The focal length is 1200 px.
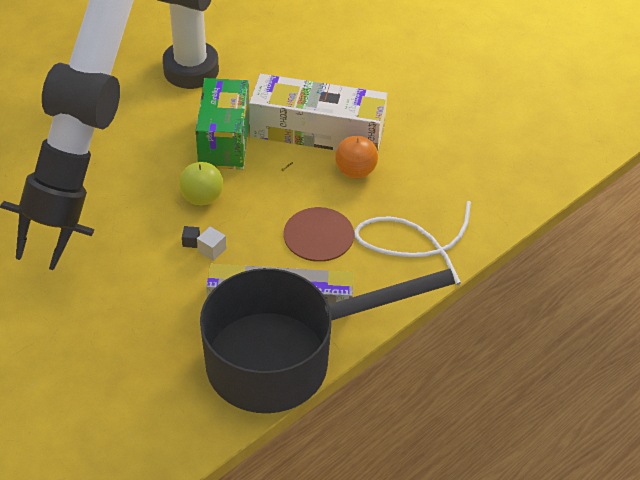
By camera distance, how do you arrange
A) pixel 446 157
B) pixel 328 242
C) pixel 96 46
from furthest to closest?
1. pixel 446 157
2. pixel 328 242
3. pixel 96 46

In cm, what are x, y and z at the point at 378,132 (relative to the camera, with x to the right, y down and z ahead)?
(9.0, -16.5, 184.3)

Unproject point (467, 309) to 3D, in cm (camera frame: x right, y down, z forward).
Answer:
(34.5, 16.2, 281.0)

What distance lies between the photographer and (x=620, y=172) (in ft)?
6.214

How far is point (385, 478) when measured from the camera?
8.233 ft

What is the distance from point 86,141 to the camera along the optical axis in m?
1.552

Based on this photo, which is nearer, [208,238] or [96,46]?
[96,46]

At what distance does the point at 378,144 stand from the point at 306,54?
26.8 cm

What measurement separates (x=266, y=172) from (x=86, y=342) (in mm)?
404

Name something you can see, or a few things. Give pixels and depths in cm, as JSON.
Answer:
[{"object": "coaster", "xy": [318, 234], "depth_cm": 176.8}]

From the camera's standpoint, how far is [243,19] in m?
2.101

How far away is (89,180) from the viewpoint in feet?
6.025

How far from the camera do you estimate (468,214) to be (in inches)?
70.81

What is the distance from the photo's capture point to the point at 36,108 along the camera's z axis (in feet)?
6.365

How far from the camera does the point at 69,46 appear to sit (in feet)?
6.704

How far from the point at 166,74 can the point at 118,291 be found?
1.465ft

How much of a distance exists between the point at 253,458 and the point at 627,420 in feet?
2.678

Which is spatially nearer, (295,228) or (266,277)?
(266,277)
